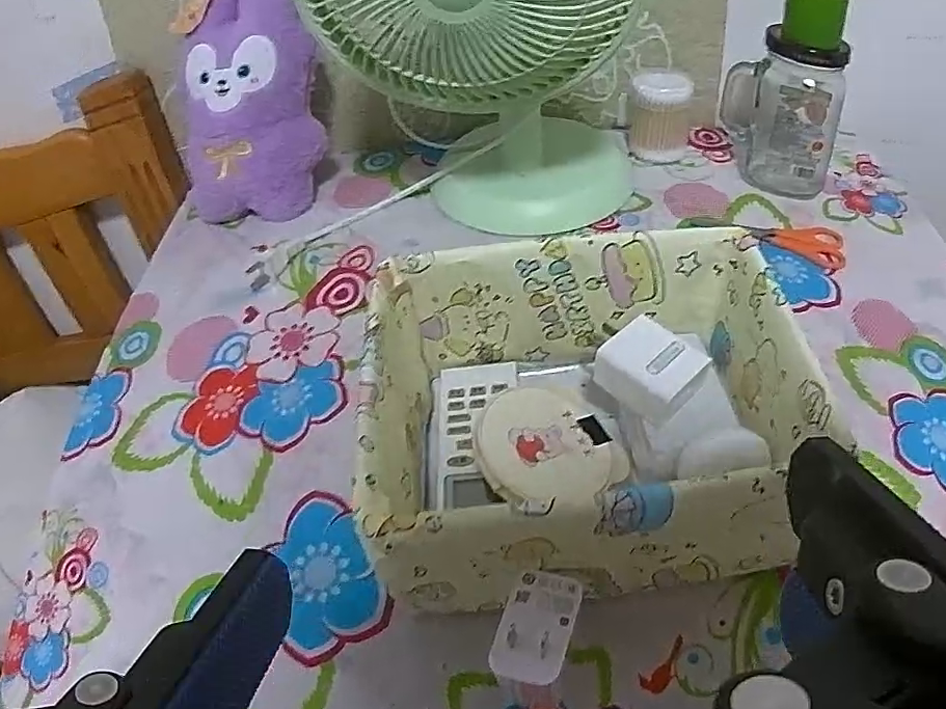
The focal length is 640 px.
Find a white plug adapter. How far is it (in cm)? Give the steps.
Position in the image: (539, 624)
Edge pixels: (499, 618), (570, 639)
Size in the image = sqrt((570 - 499)^2 + (639 - 618)^2) = 74 px
Physical size ≈ 2.9 cm
Depth = focal length * physical size / size in the image = 640 * 2.9 / 74 = 25.1 cm
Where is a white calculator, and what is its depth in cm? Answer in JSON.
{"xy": [457, 443], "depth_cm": 32.5}
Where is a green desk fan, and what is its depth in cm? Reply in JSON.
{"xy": [483, 7], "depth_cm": 31.2}
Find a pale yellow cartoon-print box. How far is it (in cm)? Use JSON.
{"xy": [587, 536], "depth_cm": 22.6}
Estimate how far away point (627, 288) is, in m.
0.338
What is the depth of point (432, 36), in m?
0.331
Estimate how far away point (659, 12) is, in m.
0.518
